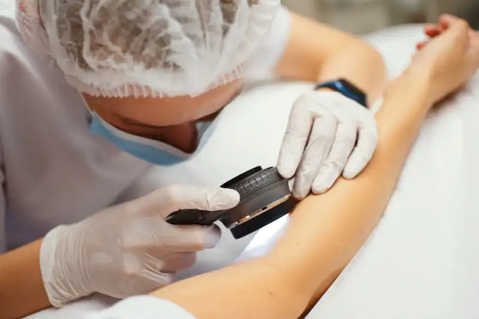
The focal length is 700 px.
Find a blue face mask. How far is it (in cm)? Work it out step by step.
Pixel: (148, 144)
Opposite edges: (90, 131), (200, 149)
Apparent size = √((200 − 90)² + (149 − 131)²) = 111 px
True size ≈ 11.5 cm
Depth = focal length × true size ÷ apparent size = 700 × 11.5 ÷ 111 = 72.5 cm
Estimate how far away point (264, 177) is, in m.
0.603
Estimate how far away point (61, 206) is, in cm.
77.4
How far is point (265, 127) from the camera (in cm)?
87.5
